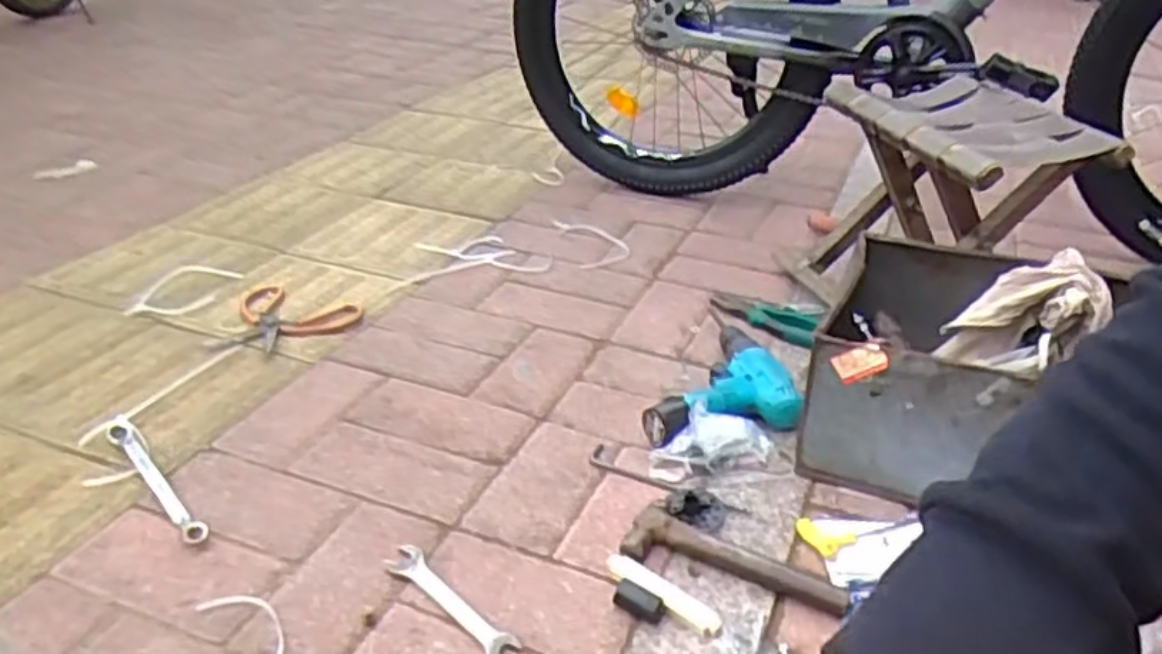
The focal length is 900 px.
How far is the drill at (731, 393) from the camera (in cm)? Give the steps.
Opposite edges: (642, 412), (801, 412)
Real size across the line of sight ≈ 18.7 cm
Size in pixels = 801 - 642 = 159 px
Depth = focal length · real size / size in pixels = 900 · 18.7 / 159 = 105.8 cm
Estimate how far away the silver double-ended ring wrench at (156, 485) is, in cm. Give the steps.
Opposite edges: (113, 420), (203, 543)
Real size across the line of sight ≈ 14.7 cm
Size in pixels = √((203 - 113)² + (543 - 420)²) = 152 px
Depth = focal length · real size / size in pixels = 900 · 14.7 / 152 = 87.0 cm
